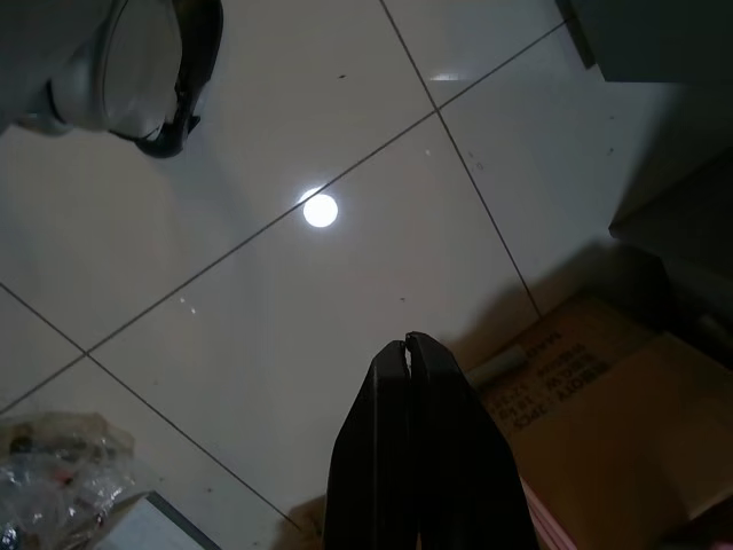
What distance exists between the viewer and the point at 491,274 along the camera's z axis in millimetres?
710

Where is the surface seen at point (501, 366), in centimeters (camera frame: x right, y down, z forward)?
(20.3, 14.7, 70.0)

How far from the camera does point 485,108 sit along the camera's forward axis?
615mm

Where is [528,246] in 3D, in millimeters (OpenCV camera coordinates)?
(248, -34, 713)

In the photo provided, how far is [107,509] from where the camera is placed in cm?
67.7

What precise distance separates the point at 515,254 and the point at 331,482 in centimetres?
68.2

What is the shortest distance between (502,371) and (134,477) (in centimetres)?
56.8

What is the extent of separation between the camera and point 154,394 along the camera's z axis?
2.163 feet

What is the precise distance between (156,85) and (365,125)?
35.6 centimetres

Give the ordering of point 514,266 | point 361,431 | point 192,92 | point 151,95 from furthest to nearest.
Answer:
point 514,266
point 192,92
point 151,95
point 361,431

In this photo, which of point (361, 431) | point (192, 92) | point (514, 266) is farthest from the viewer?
point (514, 266)

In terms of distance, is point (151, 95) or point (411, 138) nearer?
point (151, 95)

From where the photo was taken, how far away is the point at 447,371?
0.09 metres

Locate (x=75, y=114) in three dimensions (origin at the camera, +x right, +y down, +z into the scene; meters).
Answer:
(-0.136, -0.072, 0.216)

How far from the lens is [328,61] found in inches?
22.07

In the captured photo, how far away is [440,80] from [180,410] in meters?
0.58

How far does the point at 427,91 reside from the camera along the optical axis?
1.961 ft

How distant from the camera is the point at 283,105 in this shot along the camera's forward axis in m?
0.57

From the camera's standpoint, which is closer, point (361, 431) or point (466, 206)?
point (361, 431)

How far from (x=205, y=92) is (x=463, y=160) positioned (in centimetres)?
33.9

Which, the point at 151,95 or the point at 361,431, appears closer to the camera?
the point at 361,431

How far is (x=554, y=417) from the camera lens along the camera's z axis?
1.929 ft

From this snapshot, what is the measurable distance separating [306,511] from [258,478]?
11.5 centimetres
